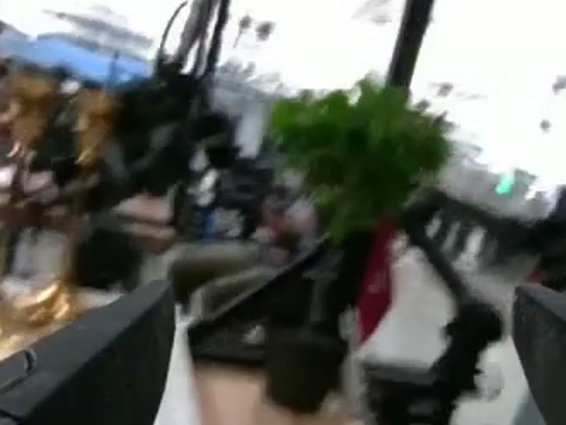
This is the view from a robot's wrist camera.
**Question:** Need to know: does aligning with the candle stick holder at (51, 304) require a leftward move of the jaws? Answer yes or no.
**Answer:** Yes.

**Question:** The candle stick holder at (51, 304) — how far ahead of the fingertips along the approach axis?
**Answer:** 10.0 inches.

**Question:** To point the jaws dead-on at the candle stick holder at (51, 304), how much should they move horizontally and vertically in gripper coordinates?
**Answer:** 7.5 inches to the left; 5.3 inches down.

